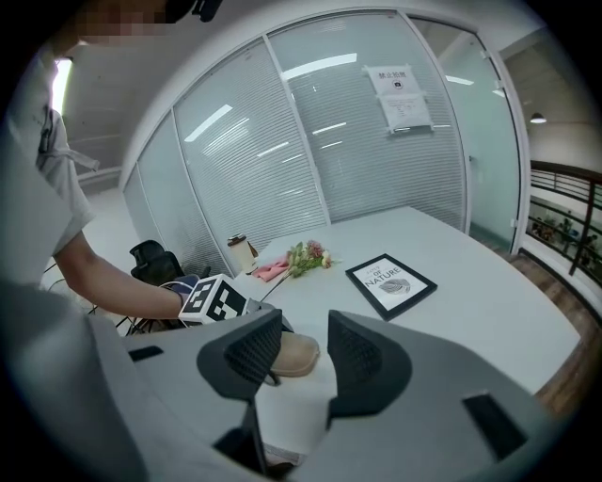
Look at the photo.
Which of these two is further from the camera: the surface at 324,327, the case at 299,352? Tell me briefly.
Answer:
Probably the surface at 324,327.
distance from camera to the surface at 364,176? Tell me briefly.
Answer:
Estimated at 81 centimeters.
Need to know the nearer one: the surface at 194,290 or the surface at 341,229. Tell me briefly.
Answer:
The surface at 194,290, by the look of it.
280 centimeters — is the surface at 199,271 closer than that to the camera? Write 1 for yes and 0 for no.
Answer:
1
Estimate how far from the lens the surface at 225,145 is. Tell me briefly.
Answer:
88 centimeters from the camera.
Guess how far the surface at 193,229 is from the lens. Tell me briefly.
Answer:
Approximately 127 centimeters.
